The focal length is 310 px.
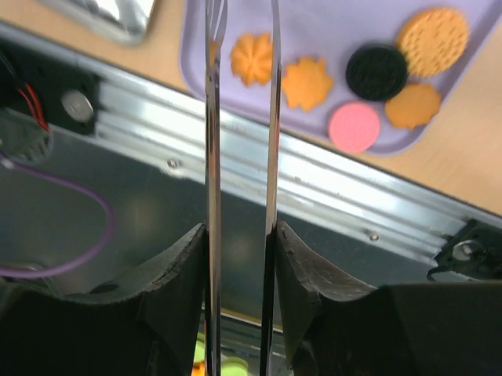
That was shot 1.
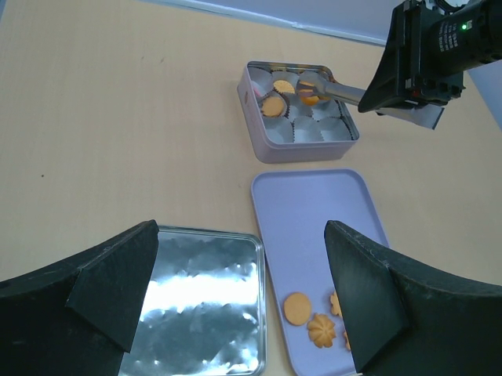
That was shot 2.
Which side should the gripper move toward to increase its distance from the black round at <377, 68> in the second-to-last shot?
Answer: left
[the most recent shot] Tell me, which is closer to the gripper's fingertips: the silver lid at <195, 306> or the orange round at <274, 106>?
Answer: silver lid
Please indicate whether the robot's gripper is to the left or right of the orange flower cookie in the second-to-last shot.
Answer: left
